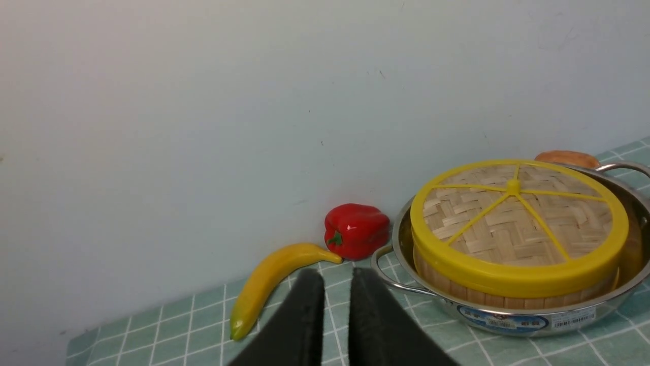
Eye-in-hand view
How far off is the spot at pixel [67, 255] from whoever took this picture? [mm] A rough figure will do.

It's 624 mm away.

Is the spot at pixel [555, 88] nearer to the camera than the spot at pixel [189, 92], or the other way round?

The spot at pixel [189, 92] is nearer the lens.

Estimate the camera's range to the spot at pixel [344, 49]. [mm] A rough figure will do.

It's 561 mm away.

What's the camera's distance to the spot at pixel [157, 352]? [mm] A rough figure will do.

Maybe 603 mm.

